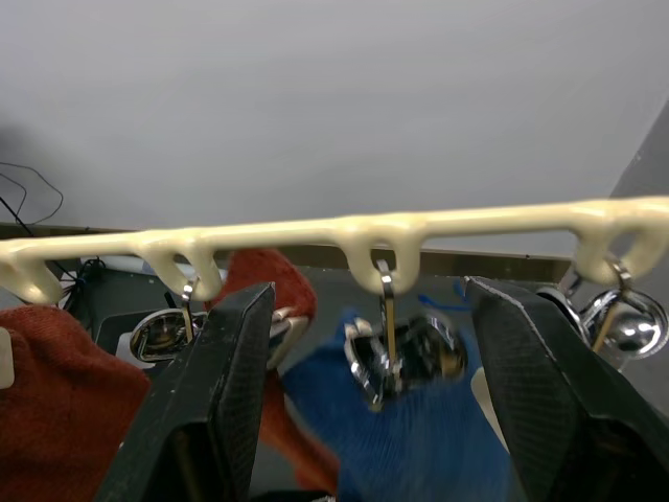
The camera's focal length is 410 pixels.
**Question:** Please tell me the depth of the spot at pixel (x=204, y=362) as seen from the camera. I need it in centimetres.
**Answer:** Approximately 6.9 cm

**Question:** Estimate depth: the spot at pixel (x=223, y=365). I need it in centimetres.
**Answer:** Approximately 6.8 cm

**Question:** hey which is further back, the spot at pixel (x=66, y=451) or the spot at pixel (x=641, y=218)
**Answer:** The spot at pixel (x=66, y=451)

**Question:** Is the spot at pixel (x=192, y=385) more than 2.8 cm from where the picture was taken?
**Answer:** Yes

**Question:** What distance is the spot at pixel (x=225, y=387) from the camera at? I need it in centimetres.
**Answer:** Approximately 6.5 cm

